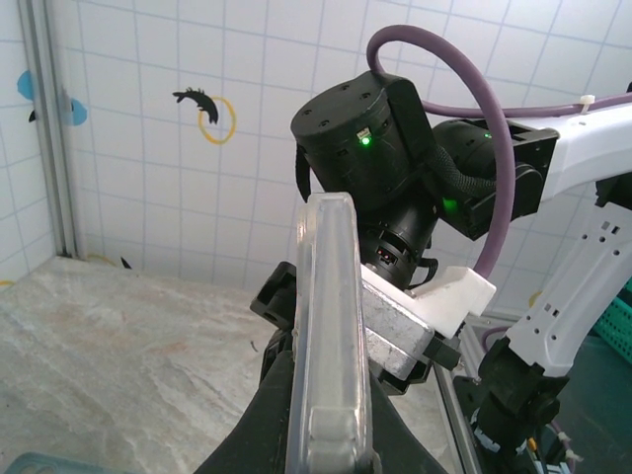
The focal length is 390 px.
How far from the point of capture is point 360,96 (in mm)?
214

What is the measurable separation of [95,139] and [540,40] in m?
0.775

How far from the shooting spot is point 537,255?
29.69 inches

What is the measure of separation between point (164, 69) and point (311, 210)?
66.8cm

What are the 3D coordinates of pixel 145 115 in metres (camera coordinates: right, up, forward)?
(-0.299, 0.219, 0.680)

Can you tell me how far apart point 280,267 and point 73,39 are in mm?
668

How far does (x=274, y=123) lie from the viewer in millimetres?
676

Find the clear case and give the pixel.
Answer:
(328,327)

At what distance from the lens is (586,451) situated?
526 mm

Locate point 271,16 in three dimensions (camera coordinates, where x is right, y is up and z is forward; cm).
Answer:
(-6.9, 35.1, 60.6)

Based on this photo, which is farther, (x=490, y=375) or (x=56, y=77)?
(x=56, y=77)

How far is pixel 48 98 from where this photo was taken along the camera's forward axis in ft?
2.122

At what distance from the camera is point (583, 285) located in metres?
0.400

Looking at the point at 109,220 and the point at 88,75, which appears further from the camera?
the point at 109,220

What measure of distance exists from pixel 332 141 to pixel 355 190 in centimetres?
3.2

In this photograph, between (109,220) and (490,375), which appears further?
(109,220)

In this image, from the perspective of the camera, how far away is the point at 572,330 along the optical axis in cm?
41.2

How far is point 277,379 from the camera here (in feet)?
0.251
